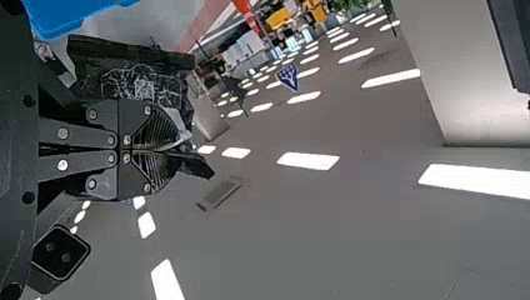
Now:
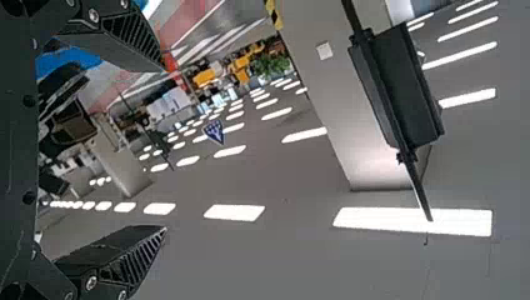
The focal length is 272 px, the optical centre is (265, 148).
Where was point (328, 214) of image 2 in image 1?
[413, 170]
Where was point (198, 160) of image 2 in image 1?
[271, 106]
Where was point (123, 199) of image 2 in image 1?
[205, 142]
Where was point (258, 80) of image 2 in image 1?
[336, 18]
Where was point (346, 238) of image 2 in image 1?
[434, 198]
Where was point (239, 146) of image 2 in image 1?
[313, 92]
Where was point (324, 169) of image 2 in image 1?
[411, 118]
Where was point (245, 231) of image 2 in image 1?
[317, 181]
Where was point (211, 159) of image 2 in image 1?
[285, 105]
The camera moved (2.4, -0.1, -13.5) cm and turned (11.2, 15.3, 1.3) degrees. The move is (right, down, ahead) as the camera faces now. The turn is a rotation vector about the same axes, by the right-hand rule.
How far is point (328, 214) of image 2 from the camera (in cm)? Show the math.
In image 1: (413, 170)
Lens distortion: small
Without the rotation = (413, 170) rotated by (-11.2, -15.3, -1.3) degrees = (333, 218)
Parallax in x = 333 − 328 = 5 px, too small to triangulate
Estimated depth ≈ 288.8 cm
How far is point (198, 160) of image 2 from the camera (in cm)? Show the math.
In image 1: (271, 106)
Lens distortion: small
Without the rotation = (271, 106) rotated by (-11.2, -15.3, -1.3) degrees = (197, 160)
Parallax in x = 197 − 198 = -1 px, too small to triangulate
Estimated depth ≈ 705.1 cm
